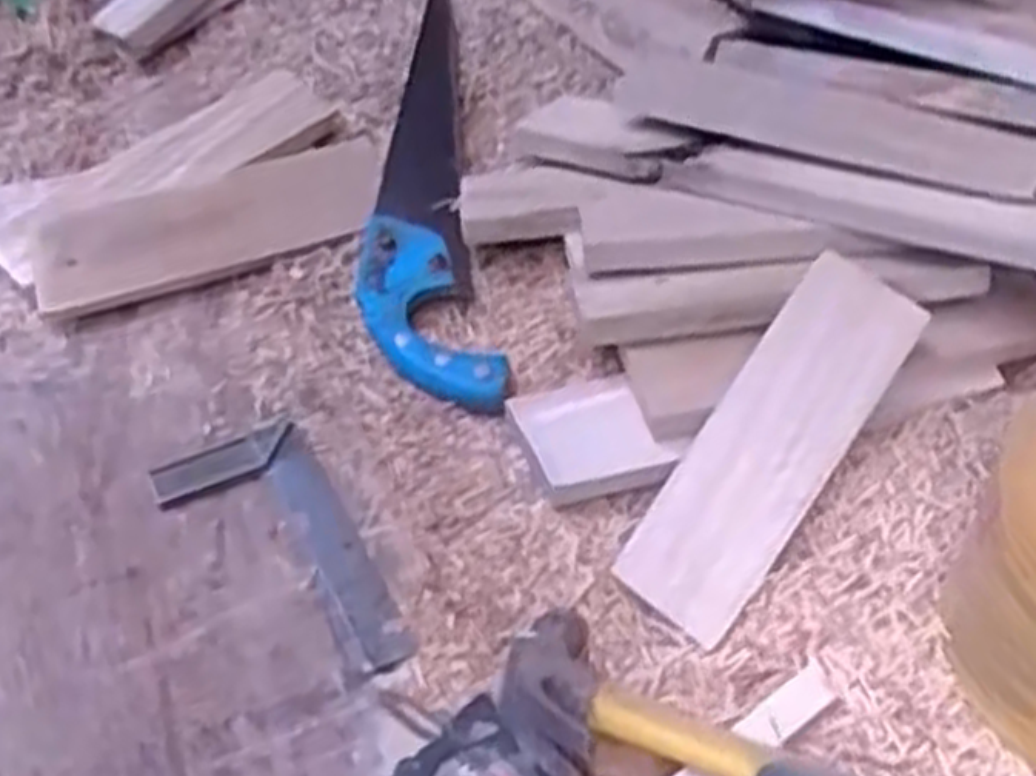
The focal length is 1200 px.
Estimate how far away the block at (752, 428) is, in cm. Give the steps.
Edges: (880, 281), (660, 614)
Actual span ≈ 22.7 cm
Span in the image = √((880 - 660)² + (614 - 281)²) = 399 px
Depth = focal length × actual span / span in the image = 1200 × 22.7 / 399 = 68.3 cm
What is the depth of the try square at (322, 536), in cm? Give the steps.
Edges: (248, 432), (377, 670)
Actual span ≈ 15.8 cm
Span in the image = √((377 - 248)² + (670 - 432)²) = 271 px
Depth = focal length × actual span / span in the image = 1200 × 15.8 / 271 = 70.0 cm
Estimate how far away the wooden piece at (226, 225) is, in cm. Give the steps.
Edges: (34, 276), (377, 183)
Actual span ≈ 25.6 cm
Span in the image = √((377 - 34)² + (276 - 183)²) = 355 px
Depth = focal length × actual span / span in the image = 1200 × 25.6 / 355 = 86.5 cm
